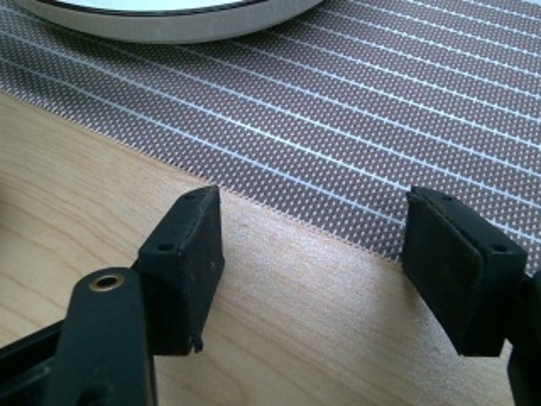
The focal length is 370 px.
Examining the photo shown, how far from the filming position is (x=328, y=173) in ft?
0.401

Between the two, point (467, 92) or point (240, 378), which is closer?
point (240, 378)

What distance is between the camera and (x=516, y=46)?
153 millimetres

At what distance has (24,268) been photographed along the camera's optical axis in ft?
0.352

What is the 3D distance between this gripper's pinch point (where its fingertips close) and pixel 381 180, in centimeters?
2.9

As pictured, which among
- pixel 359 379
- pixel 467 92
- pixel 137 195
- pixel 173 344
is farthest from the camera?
pixel 467 92

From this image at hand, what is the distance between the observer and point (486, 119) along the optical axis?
13.3cm

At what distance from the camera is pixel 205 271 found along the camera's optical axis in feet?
0.260

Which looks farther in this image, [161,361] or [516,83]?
[516,83]

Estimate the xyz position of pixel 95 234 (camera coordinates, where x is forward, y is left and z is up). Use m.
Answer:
(0.112, 0.053, -0.009)

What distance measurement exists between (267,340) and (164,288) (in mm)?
40

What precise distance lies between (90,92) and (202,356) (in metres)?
0.107

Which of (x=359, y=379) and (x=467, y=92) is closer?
(x=359, y=379)

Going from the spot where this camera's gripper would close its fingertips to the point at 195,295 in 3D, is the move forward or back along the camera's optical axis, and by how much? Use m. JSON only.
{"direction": "back", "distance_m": 0.039}

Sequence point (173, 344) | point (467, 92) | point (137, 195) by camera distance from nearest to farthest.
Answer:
point (173, 344) → point (137, 195) → point (467, 92)

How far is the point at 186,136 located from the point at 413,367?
0.101 meters

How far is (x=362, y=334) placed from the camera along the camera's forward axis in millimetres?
97

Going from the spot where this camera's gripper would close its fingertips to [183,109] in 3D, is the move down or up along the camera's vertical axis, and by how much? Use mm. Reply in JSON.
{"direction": "up", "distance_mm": 41}

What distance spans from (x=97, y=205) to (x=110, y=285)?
5.9cm

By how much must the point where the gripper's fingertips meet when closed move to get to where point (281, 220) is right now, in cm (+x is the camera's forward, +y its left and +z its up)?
(0.2, 0.9, 0.1)

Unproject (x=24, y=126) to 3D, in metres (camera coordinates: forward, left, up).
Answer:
(0.134, 0.088, 0.028)

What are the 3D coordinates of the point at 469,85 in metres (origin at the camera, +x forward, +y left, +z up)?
(0.141, -0.078, 0.046)

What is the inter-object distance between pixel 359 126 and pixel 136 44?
9.9 centimetres

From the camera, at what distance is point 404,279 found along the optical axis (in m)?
0.104

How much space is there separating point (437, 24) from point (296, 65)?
6.9 centimetres

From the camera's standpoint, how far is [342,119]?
134mm

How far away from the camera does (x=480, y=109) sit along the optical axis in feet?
0.445
